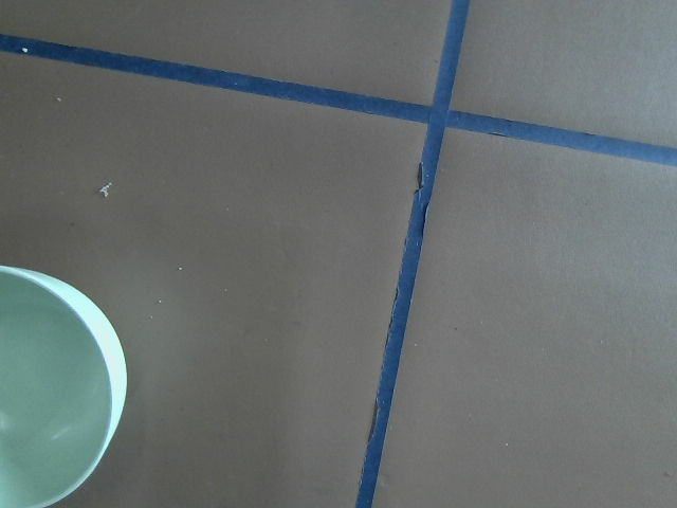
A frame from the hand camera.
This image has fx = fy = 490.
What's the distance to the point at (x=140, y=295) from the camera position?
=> Approximately 0.300 meters.
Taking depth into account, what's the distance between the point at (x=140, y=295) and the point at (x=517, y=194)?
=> Approximately 0.235 meters.
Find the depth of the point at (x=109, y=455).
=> Approximately 0.310 meters.
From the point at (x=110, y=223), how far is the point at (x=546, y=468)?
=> Approximately 0.307 meters.
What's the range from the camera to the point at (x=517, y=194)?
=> Approximately 0.288 meters.
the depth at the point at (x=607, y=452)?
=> Approximately 0.302 meters.
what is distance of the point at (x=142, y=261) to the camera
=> Approximately 0.298 meters.
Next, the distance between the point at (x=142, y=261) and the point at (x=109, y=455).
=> Approximately 0.127 meters.
